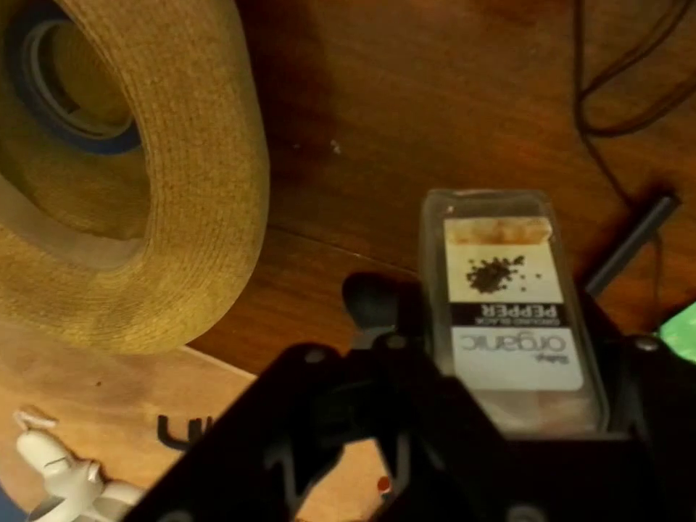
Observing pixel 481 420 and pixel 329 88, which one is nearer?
pixel 481 420

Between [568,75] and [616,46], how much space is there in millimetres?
31

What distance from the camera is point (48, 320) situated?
386mm

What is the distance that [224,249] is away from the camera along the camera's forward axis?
33.1cm

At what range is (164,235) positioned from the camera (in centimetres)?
33.6

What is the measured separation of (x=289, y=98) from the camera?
1.254 ft

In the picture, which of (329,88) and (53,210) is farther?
(53,210)

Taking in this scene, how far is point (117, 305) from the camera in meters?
0.372

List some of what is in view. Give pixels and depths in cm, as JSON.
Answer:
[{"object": "pepper label", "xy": [512, 305], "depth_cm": 13.8}]

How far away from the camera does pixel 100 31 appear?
0.282m

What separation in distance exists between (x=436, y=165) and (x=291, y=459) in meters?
0.311

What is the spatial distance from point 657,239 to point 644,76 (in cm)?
12.1

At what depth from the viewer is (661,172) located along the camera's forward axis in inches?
13.59

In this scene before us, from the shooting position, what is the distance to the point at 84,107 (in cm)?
41.8

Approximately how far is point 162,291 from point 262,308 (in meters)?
0.161

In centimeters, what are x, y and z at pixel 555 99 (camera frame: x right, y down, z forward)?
(13.5, -10.5, 33.7)

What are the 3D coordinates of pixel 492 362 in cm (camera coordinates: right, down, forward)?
(3.6, 2.5, 13.0)

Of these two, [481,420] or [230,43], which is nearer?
[481,420]
